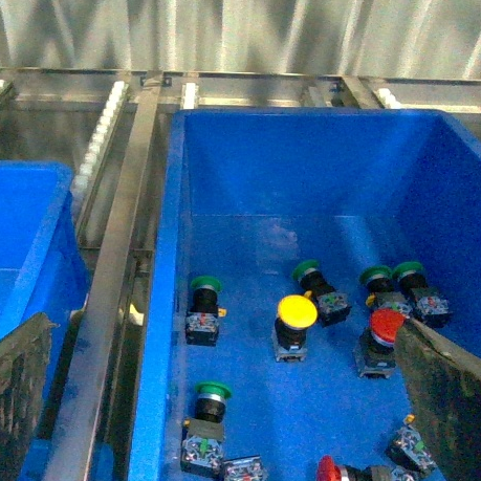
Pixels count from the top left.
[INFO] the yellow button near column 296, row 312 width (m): 0.04
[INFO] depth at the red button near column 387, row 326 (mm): 397
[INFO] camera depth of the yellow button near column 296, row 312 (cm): 42
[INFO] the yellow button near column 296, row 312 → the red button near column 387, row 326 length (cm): 9
